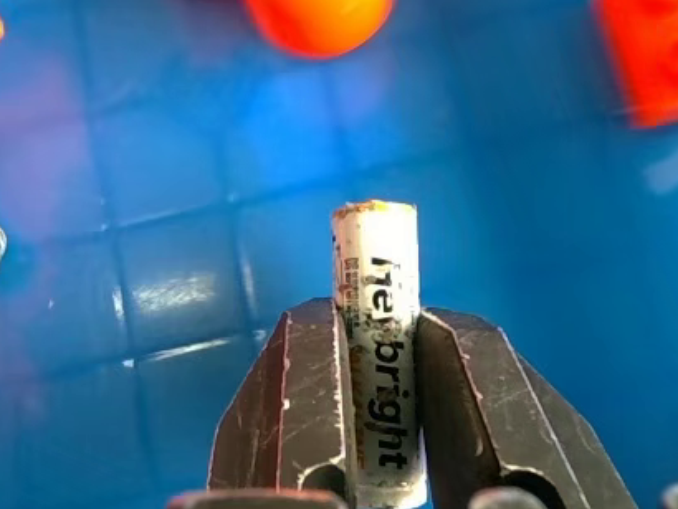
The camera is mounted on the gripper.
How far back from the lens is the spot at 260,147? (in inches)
5.0 in

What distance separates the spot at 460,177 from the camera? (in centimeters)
12.4 cm

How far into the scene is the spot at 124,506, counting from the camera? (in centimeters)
11.2 cm

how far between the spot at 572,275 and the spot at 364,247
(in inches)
1.7 in

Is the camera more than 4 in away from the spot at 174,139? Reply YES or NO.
YES

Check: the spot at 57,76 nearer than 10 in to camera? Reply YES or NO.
YES

